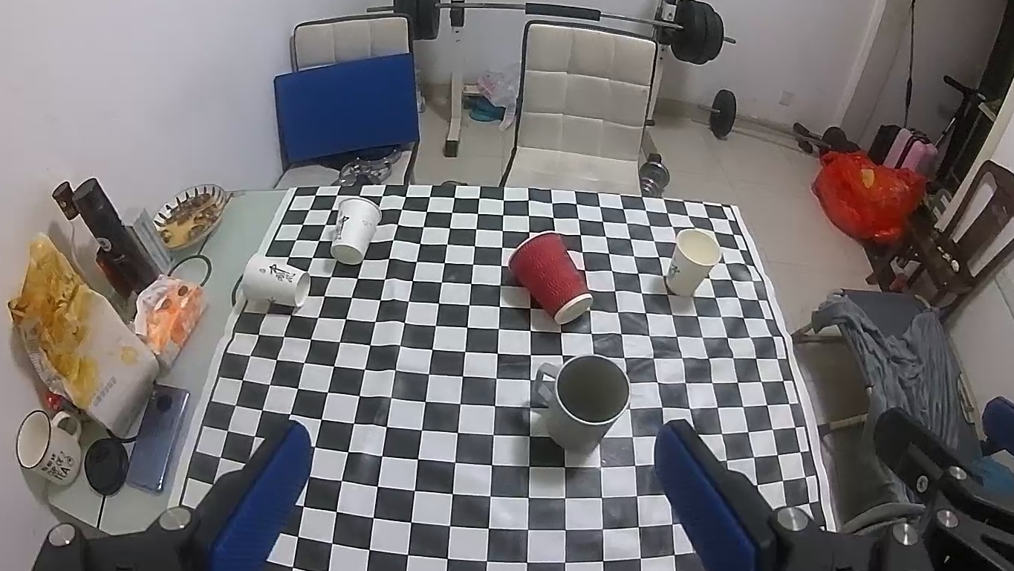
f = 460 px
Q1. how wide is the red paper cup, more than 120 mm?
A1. no

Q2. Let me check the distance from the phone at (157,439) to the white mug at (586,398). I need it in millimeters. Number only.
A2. 583

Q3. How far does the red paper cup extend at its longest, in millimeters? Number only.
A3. 127

